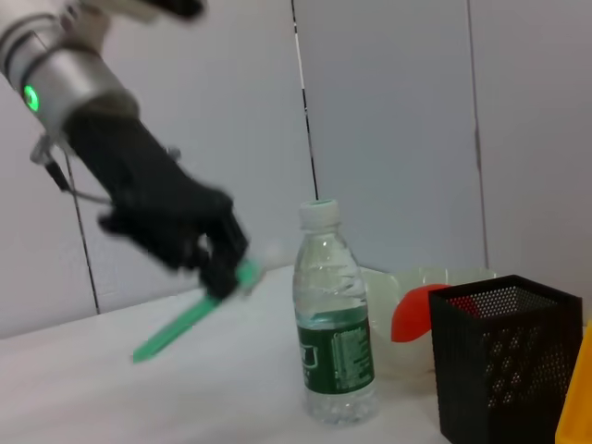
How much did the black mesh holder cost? The photo can't show what the holder cost.
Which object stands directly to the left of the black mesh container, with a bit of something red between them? A clear plastic bottle
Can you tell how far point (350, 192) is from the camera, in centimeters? 92.1 cm, roughly.
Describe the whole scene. A robot arm with a dark gripper holds a green stick-like object above a white surface. To the right are a clear plastic bottle with a green label, a pale container with something red by it, and a black mesh holder, with part of a yellow object at the edge. Light grey panels with dark seams form the background.
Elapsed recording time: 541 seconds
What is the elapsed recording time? The elapsed recording time is 541 seconds.
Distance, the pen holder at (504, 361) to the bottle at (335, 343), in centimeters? 13.3 cm
